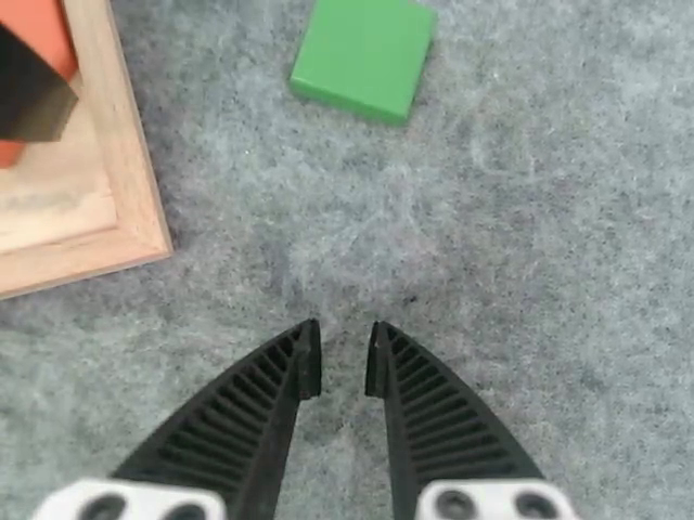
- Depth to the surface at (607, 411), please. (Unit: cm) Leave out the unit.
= 15.7
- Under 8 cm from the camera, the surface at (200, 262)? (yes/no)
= no
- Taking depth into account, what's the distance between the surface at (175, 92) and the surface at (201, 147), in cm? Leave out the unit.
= 1.8
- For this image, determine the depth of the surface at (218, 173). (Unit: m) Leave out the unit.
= 0.144
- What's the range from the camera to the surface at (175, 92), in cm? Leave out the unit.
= 14.4
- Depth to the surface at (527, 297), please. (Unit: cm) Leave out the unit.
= 15.6
